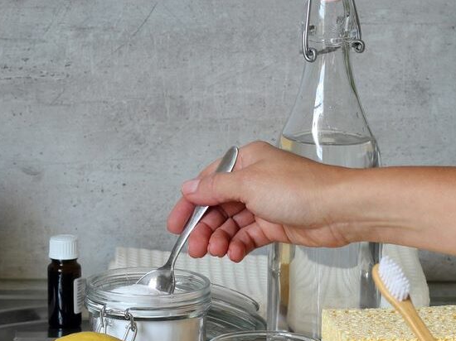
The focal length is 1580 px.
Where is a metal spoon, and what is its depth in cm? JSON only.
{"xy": [166, 270], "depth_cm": 127.1}
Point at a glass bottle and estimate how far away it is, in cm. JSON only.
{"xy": [326, 143], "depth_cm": 132.7}
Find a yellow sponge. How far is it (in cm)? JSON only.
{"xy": [445, 324], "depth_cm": 124.7}
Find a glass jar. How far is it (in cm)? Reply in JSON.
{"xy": [155, 322], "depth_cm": 122.9}
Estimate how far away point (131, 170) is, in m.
1.518
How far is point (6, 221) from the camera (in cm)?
152.4
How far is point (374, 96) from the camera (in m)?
1.518
